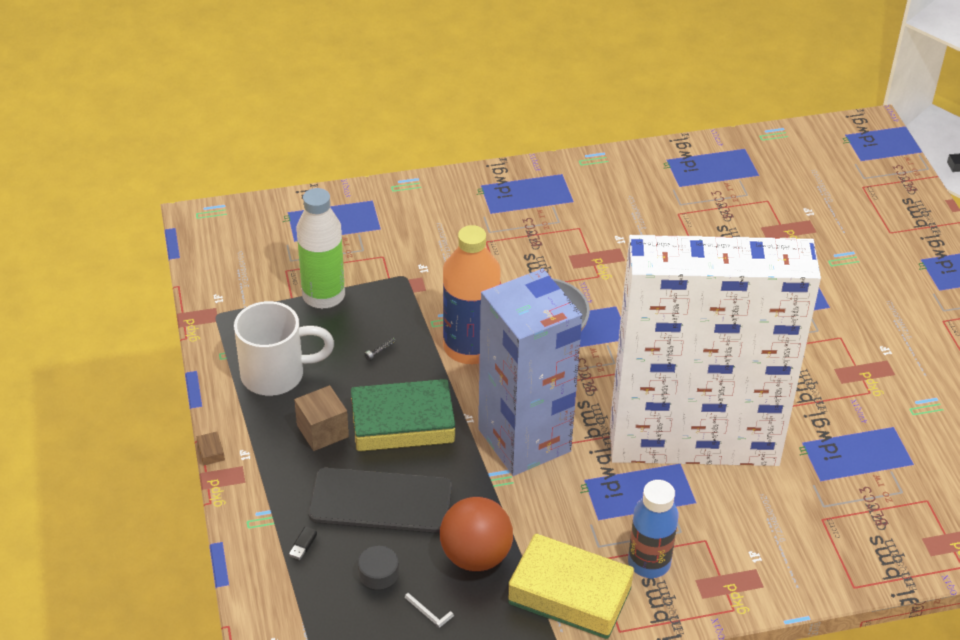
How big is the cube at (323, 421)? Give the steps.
Actual span ≈ 5.7 cm
Edge pixels: (312, 393), (331, 442)
Apparent span = √((331 − 312)² + (442 − 393)²) = 53 px
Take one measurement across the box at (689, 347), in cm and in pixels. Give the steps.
Actual span ≈ 18.7 cm
Edge pixels: (619, 340), (802, 359)
Apparent span = √((802 − 619)² + (359 − 340)²) = 184 px
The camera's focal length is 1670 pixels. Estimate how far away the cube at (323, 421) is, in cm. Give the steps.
Depth = focal length × actual span ÷ apparent span = 1670 × 5.7 ÷ 53 = 179.6 cm
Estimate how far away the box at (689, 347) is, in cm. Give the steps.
Depth = focal length × actual span ÷ apparent span = 1670 × 18.7 ÷ 184 = 169.7 cm
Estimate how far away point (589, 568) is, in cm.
165.5
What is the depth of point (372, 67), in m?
3.485
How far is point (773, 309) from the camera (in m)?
1.629
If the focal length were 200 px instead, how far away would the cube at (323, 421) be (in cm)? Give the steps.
Depth = focal length × actual span ÷ apparent span = 200 × 5.7 ÷ 53 = 21.5 cm
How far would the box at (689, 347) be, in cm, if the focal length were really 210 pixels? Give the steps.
Depth = focal length × actual span ÷ apparent span = 210 × 18.7 ÷ 184 = 21.3 cm
